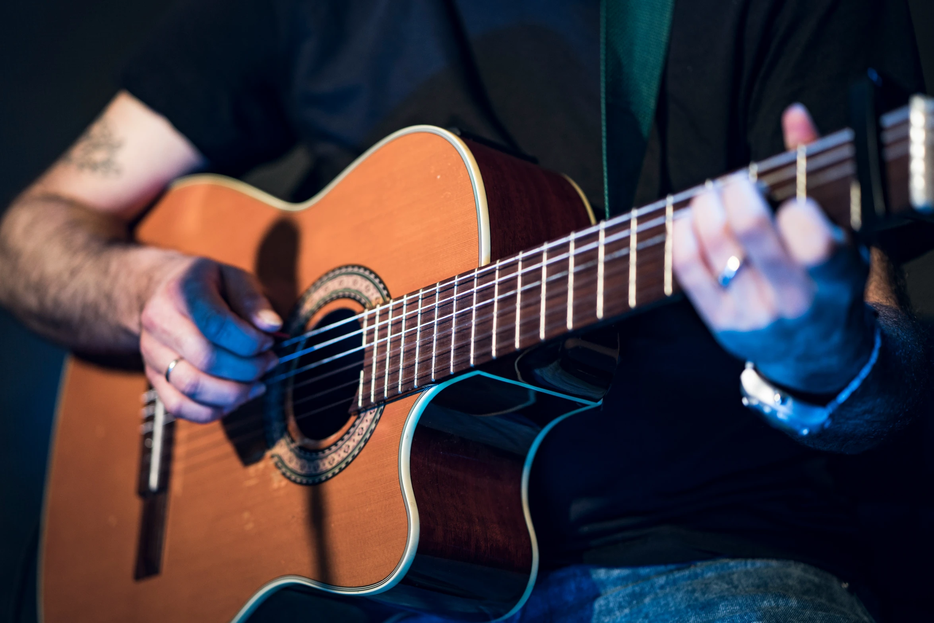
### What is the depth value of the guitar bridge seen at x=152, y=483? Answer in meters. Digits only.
0.775

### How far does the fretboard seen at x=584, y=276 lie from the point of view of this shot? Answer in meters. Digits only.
0.475

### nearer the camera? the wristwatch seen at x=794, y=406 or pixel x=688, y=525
wristwatch seen at x=794, y=406

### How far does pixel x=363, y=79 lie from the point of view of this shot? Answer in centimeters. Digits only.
85.3

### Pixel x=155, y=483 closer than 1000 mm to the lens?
yep

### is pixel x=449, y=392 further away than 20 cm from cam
yep

